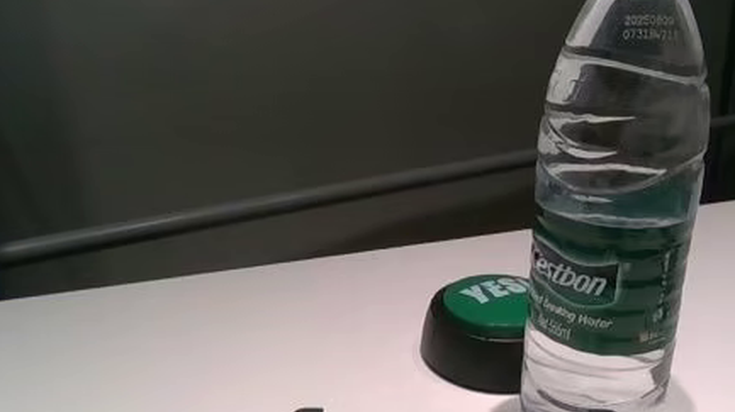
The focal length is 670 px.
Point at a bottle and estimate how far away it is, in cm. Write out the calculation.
Location: (623, 129)
Opposite edges: (537, 182), (698, 194)
Size in pixels = sqrt((698 - 537)^2 + (194 - 182)^2) = 161 px
Real size: about 6.0 cm
Distance from the camera = focal length * real size / size in pixels = 670 * 6.0 / 161 = 25.0 cm
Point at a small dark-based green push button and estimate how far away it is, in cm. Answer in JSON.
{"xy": [472, 333], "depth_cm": 34.6}
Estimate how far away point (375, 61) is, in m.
0.860
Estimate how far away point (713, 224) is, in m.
0.547
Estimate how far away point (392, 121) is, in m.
0.910
